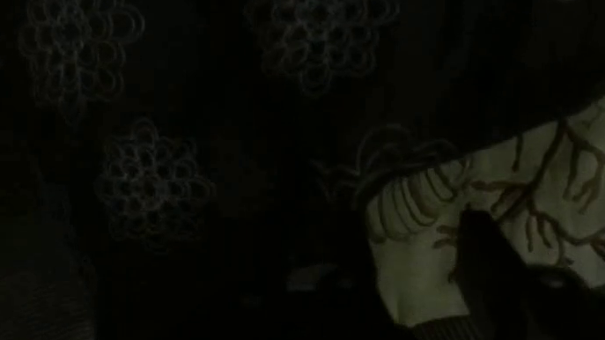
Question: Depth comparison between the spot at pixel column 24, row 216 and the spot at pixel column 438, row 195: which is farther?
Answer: the spot at pixel column 24, row 216

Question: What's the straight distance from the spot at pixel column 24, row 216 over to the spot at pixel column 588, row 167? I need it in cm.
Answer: 49.6 centimetres

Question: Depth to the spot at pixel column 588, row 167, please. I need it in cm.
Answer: 35.1 centimetres

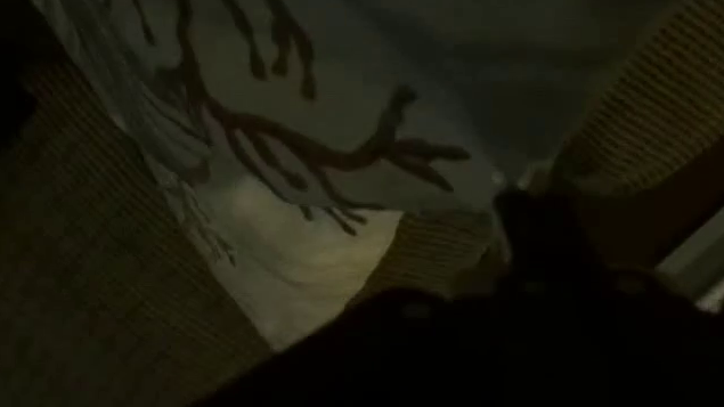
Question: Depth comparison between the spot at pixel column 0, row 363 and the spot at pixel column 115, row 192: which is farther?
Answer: the spot at pixel column 0, row 363

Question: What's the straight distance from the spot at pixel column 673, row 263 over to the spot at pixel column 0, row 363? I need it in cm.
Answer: 52.8 centimetres

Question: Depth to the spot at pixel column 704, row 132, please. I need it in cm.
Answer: 42.1 centimetres

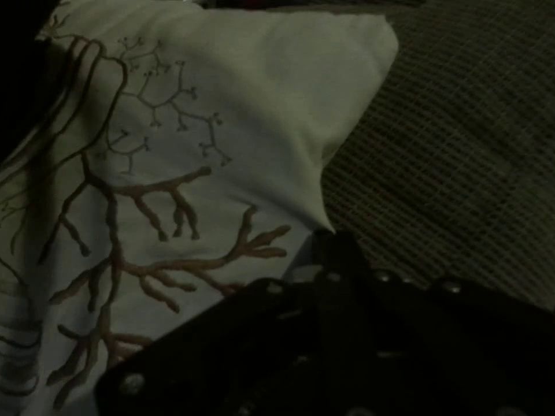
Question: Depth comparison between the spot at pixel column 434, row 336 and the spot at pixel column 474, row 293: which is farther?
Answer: the spot at pixel column 474, row 293

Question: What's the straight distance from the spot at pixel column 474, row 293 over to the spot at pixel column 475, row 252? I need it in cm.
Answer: 11.6 centimetres

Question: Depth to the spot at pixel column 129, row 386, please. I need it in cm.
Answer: 8.3 centimetres

